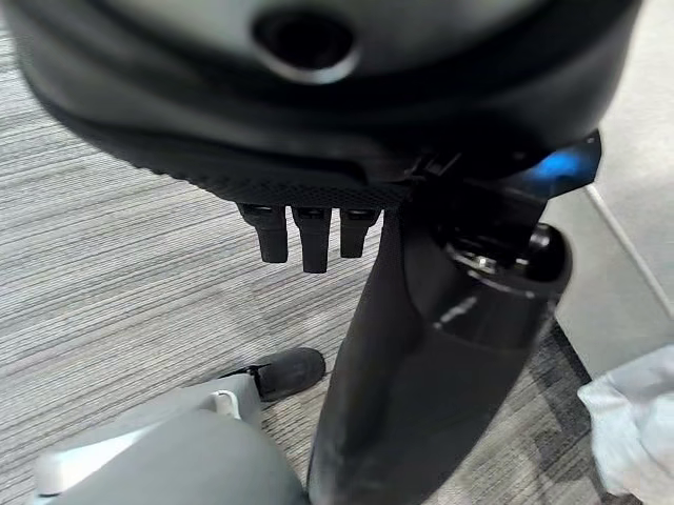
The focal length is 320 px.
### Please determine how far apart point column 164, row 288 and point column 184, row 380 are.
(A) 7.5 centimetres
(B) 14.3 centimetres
(B) 14.3 centimetres

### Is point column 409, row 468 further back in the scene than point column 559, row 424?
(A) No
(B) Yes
(A) No

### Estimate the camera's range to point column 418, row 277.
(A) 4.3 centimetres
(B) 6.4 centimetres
(B) 6.4 centimetres

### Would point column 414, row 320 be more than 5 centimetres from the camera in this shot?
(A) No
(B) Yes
(B) Yes

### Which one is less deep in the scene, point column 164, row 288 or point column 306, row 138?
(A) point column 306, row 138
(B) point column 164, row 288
(A) point column 306, row 138

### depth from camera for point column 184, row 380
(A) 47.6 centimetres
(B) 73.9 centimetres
(A) 47.6 centimetres

